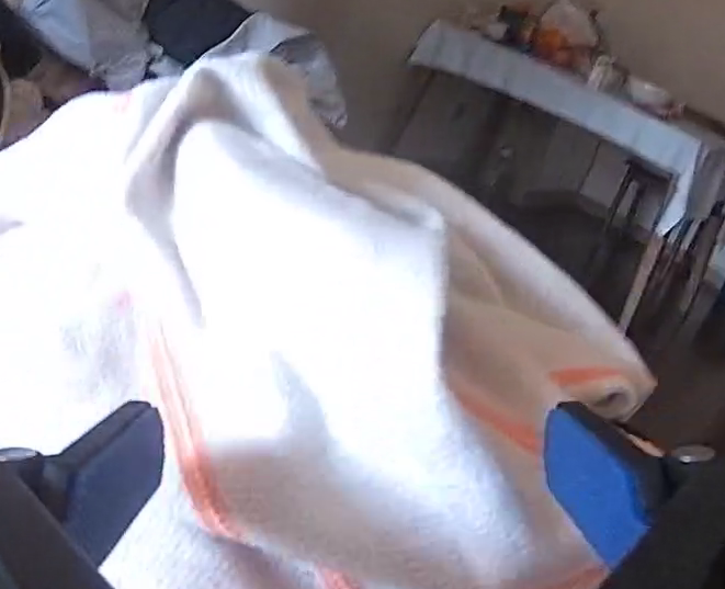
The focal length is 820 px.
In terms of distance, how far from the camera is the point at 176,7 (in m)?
1.686

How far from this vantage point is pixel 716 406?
250.7cm

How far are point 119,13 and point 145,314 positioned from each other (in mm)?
1596

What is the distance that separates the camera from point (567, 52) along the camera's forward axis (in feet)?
10.120

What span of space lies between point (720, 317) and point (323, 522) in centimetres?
363.4

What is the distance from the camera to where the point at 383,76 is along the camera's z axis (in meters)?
3.189

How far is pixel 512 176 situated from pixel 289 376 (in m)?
3.877

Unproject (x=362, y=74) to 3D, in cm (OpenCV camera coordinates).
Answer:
(0.0, -85.8, 311.1)

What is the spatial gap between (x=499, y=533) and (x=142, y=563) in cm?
6.3

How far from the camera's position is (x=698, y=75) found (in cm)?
369.3

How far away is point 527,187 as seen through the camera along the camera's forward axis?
3941mm

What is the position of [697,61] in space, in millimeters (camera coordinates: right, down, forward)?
(1664, -1127, 3693)

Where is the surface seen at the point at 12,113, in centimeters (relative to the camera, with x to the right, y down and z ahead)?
(-59.5, -29.9, 127.4)

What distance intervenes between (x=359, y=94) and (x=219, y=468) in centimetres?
312.3

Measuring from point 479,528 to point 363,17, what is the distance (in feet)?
9.888

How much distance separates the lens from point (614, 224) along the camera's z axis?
388.3 cm

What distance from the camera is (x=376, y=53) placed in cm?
309.6

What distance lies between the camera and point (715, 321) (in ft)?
10.966
